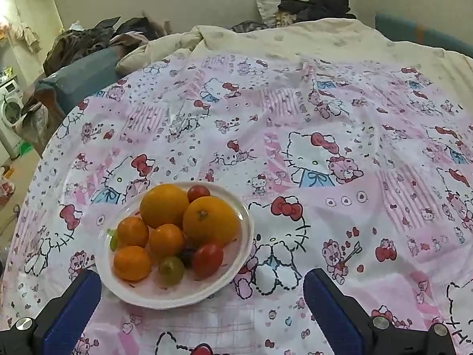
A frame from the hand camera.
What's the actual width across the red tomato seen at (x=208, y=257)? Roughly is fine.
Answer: ~0.04 m.
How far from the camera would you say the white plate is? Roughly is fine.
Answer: ~0.26 m.
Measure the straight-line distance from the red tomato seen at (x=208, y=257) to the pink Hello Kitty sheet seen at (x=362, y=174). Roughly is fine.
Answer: ~0.24 m.
